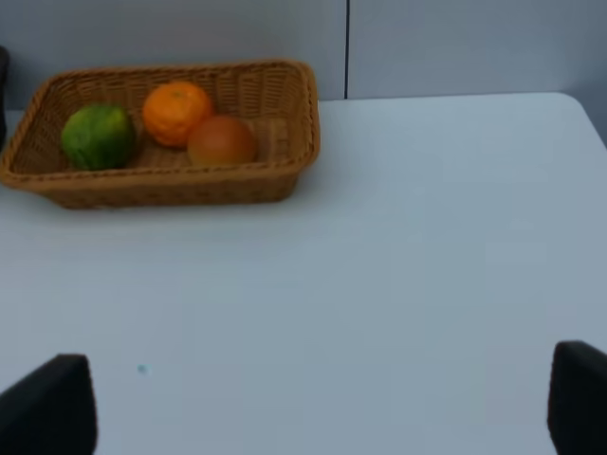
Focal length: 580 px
| the point at column 587, row 120 range from camera (millimetres) | 637 |
| sensor-to-point at column 522, row 82 distance (millimetres) | 668 |
| depth to the point at column 424, row 108 (millimetres) | 664 |
| closest between the point at column 181, row 63 and the point at column 102, row 261 | point at column 102, row 261 |
| distance from the point at column 424, row 108 to the point at column 587, row 120 (millimetres) | 175 |
| distance from camera to the point at column 545, row 90 (millimetres) | 676 |
| depth reading for the point at column 141, row 63 (millimetres) | 644 |
